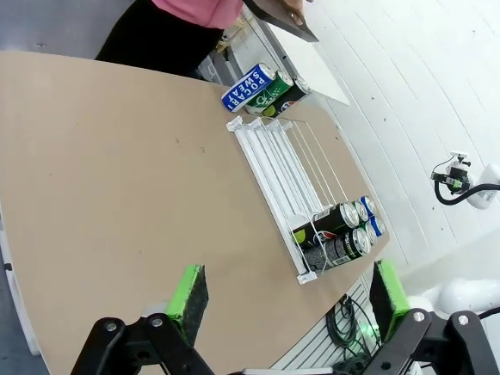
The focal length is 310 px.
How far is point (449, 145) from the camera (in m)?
1.694
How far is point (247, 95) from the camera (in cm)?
68.8
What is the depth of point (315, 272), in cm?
61.3
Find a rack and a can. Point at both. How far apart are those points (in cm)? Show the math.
Rack: pixel (284, 160), depth ≈ 78.5 cm
Can: pixel (262, 76), depth ≈ 65.3 cm
Gap in the image plane ≈ 18.7 cm
Depth gap = 78.5 - 65.3 = 13.2 cm
Total distance = sqrt(gap in the image plane^2 + depth gap^2) = sqrt(18.7^2 + 13.2^2) = 22.9 cm
